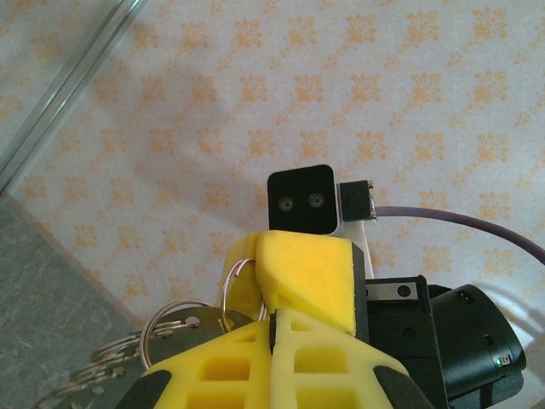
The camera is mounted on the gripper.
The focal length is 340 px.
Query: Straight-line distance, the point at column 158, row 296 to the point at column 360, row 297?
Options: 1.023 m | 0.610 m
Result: 0.610 m
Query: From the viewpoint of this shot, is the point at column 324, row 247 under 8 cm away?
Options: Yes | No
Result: No
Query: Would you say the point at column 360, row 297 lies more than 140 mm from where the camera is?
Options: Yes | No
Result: No
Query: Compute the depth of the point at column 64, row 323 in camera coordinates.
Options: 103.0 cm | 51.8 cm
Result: 51.8 cm
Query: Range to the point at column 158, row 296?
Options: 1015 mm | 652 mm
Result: 652 mm
